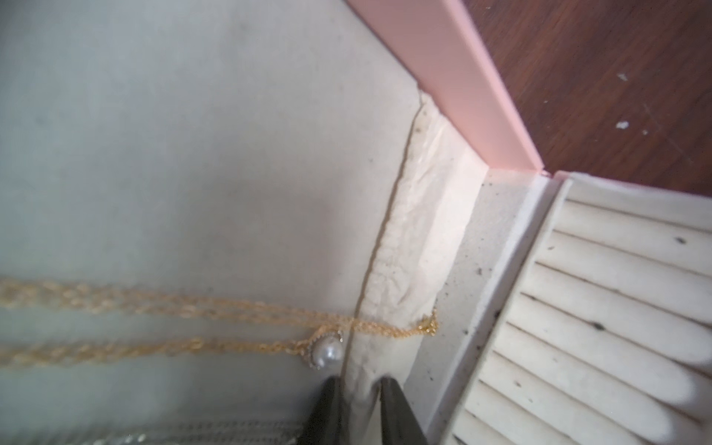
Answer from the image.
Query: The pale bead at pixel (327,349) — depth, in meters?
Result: 0.083
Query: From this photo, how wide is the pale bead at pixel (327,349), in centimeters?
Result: 1.1
